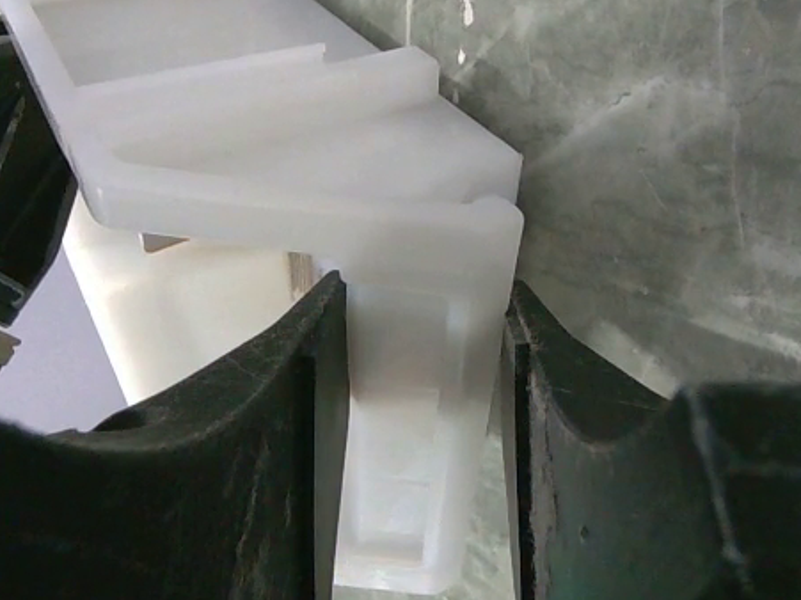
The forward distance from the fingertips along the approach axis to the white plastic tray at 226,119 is 1.3 centimetres.
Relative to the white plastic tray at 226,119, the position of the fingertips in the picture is lower.
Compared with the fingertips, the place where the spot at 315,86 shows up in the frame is higher.
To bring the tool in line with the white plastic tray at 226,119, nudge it left.
